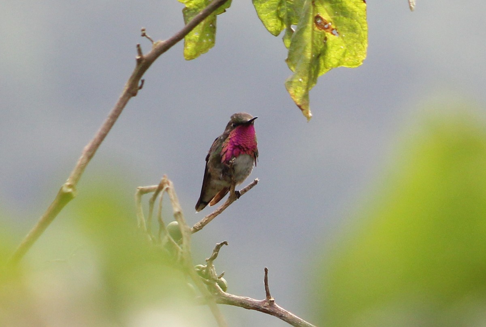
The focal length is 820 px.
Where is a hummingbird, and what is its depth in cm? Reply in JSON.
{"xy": [229, 154], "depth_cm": 58.1}
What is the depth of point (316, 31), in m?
0.357
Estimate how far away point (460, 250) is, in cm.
24.0
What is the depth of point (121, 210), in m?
0.243
